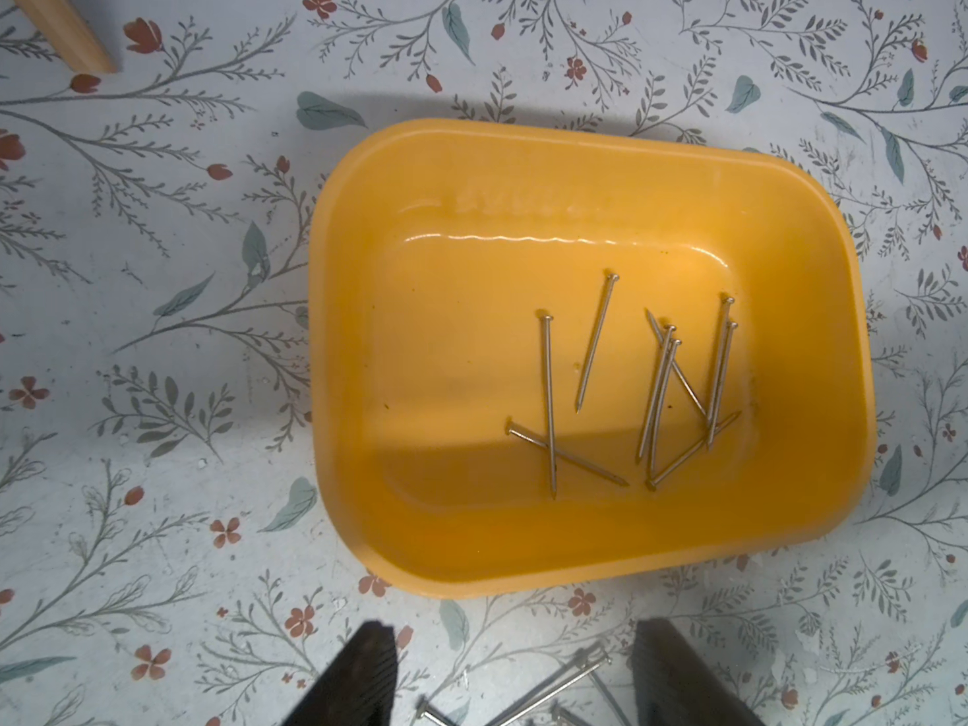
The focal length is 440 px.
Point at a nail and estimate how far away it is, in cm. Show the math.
Location: (612, 277)
Edge pixels: (575, 404), (614, 273)
Apparent size = √((614 - 575)² + (404 - 273)²) = 137 px
Actual size ≈ 7.2 cm
Depth = focal length · actual size / apparent size = 440 · 7.2 / 137 = 23.1 cm
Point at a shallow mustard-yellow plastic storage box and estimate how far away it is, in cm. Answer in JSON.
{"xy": [477, 222], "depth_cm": 22.5}
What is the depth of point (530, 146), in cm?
17.6
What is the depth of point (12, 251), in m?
0.182
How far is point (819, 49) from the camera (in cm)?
30.5
